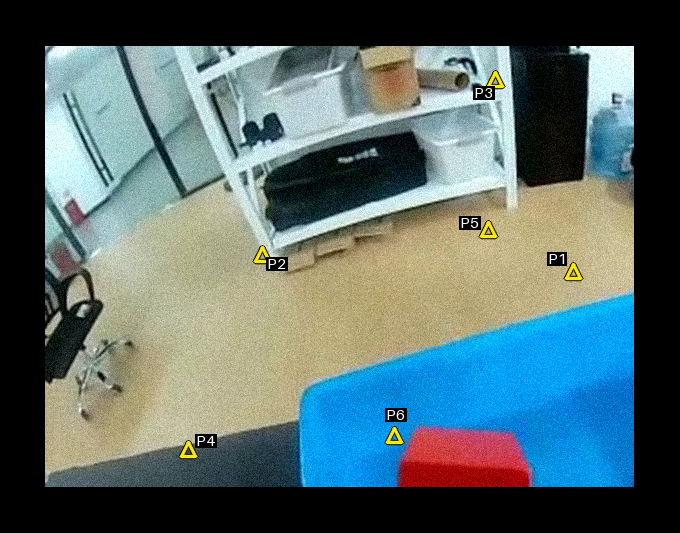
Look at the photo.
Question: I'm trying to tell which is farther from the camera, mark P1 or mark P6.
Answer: mark P1

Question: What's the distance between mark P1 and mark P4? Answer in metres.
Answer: roughly 1.30 m

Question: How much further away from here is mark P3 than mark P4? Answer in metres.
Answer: roughly 1.05 m

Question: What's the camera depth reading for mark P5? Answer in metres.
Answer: roughly 1.47 m

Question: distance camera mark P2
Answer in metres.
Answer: roughly 1.90 m

